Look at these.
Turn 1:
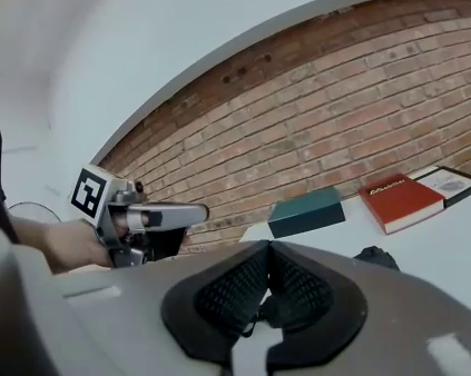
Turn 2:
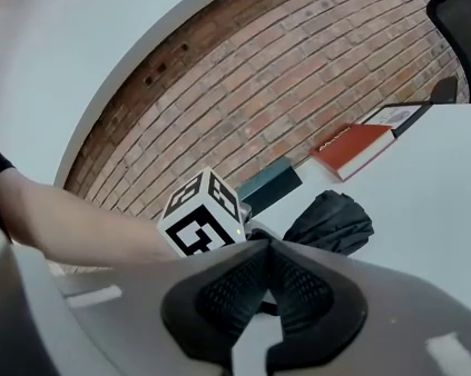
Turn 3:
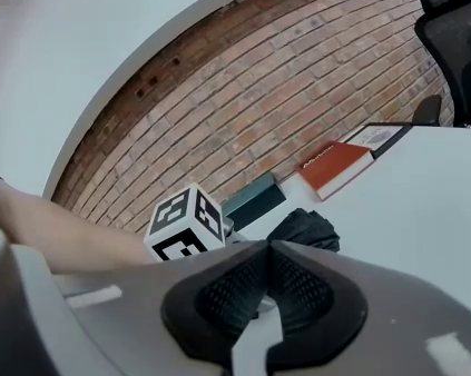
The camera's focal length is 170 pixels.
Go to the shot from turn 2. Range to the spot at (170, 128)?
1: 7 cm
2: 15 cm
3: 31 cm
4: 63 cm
4
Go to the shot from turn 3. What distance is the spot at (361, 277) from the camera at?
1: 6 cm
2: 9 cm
1
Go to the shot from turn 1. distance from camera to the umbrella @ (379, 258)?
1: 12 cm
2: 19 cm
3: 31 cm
2
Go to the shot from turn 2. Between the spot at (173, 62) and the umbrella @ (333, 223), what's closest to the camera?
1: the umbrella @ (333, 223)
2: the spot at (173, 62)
1
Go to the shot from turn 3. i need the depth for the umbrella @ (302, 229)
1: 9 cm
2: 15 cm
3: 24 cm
3
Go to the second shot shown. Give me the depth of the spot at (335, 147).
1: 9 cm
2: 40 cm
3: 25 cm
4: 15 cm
2
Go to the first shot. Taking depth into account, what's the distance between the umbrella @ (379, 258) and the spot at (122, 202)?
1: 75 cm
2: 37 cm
2
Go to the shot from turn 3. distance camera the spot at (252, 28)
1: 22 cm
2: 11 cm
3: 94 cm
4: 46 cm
4
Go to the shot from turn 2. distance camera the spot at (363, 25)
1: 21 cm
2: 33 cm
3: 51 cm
2
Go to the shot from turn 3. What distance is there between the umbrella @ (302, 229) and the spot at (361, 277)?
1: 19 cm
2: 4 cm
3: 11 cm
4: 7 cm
1
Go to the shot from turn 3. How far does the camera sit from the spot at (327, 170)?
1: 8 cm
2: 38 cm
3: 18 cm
2
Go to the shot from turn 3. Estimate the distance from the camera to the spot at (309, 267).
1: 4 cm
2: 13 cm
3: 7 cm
3
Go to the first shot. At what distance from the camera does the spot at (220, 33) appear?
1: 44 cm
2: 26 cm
1
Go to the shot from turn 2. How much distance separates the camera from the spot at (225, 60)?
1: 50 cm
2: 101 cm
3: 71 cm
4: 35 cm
1
